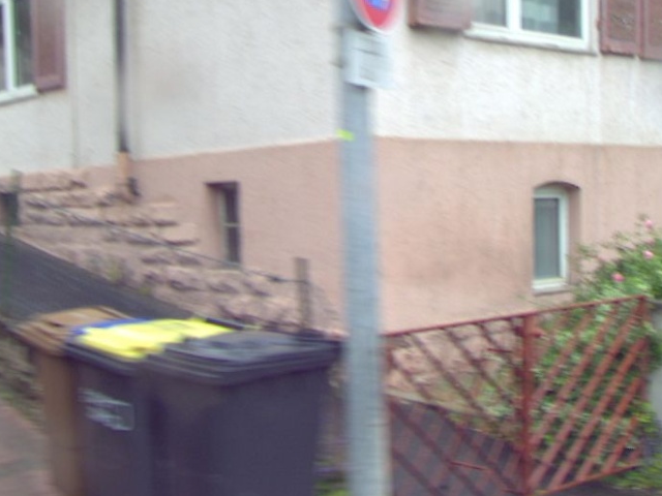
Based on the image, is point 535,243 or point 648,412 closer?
point 648,412

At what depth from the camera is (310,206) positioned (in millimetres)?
8261

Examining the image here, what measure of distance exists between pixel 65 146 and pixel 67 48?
100 cm

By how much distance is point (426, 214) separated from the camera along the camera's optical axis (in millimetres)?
8339

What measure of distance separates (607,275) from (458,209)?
143 cm

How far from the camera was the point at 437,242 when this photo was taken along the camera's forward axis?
842 centimetres

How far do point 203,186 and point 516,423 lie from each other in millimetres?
3754

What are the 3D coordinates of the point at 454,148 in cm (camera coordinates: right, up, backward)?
(101, 79, -853)

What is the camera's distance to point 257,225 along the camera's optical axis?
864 cm

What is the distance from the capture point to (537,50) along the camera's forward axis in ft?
30.6

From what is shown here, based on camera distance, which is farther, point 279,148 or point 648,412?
point 279,148

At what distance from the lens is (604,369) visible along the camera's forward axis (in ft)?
20.7

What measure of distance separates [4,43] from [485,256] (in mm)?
6601

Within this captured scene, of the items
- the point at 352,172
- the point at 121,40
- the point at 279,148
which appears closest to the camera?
the point at 352,172

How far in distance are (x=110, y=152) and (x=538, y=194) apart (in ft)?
14.0

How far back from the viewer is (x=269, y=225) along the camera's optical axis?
8.62 meters

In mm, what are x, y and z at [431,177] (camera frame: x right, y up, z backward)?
(813, 550, -8381)

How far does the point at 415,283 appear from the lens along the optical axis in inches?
325

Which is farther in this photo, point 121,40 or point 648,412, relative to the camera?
point 121,40

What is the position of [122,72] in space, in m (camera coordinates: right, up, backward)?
(-2.03, 1.64, -9.93)

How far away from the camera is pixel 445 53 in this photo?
845cm

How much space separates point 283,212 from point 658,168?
4361 mm

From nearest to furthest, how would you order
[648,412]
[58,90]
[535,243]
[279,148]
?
[648,412], [279,148], [535,243], [58,90]
